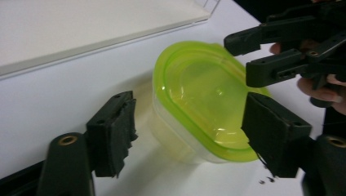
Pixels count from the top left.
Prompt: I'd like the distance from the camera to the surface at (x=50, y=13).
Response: 17 centimetres

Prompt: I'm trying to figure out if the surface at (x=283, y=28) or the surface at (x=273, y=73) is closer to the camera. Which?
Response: the surface at (x=273, y=73)

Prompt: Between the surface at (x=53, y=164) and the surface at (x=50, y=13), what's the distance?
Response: 18 centimetres

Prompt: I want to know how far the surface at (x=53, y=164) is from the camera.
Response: 6 centimetres

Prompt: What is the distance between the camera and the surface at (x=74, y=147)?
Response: 6 centimetres

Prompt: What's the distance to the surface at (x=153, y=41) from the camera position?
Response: 24 centimetres

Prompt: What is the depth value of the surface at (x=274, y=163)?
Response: 8 centimetres

